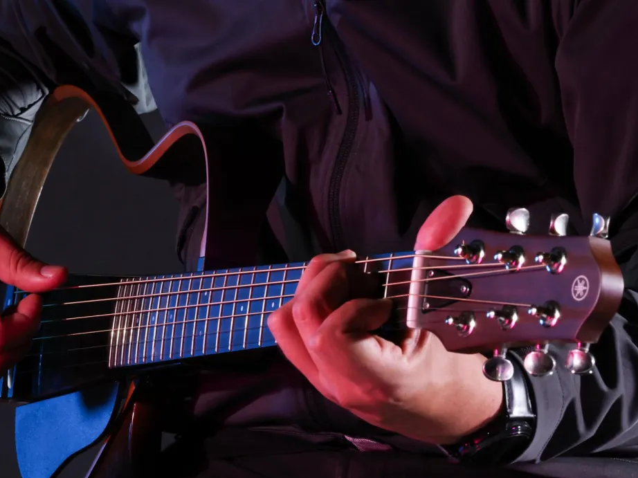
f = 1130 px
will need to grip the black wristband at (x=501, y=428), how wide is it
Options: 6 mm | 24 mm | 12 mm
24 mm
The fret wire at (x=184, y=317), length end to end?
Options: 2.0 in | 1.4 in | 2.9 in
2.0 in
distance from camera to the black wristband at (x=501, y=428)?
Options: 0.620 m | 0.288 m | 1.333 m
0.620 m
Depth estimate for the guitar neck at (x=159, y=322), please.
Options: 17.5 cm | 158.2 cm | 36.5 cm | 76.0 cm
76.0 cm
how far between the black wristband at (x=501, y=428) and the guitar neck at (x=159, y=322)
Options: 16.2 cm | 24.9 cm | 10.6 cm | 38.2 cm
24.9 cm
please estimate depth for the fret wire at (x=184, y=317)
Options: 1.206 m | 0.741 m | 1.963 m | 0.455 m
0.741 m
